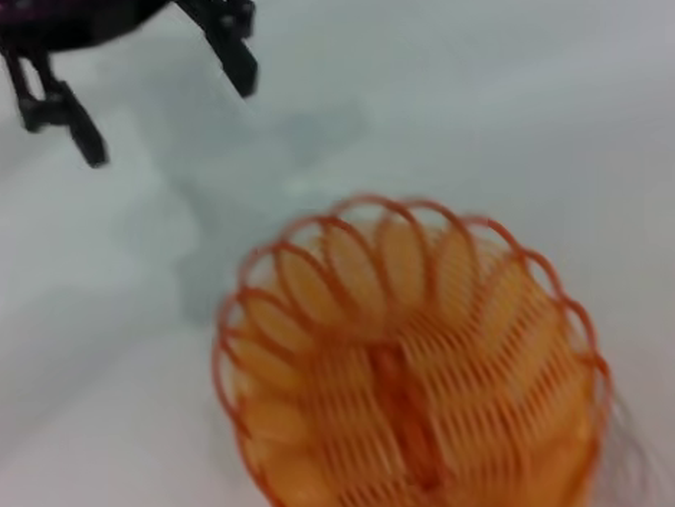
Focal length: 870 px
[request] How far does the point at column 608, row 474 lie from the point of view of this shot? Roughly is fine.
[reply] 14 inches.
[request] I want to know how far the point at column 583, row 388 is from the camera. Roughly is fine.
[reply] 13 inches.
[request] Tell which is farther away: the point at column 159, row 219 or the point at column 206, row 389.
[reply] The point at column 159, row 219.
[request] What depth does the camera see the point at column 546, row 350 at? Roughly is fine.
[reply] 14 inches.
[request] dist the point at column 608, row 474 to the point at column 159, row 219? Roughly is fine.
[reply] 11 inches.
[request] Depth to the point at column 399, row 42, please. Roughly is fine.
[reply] 25 inches.
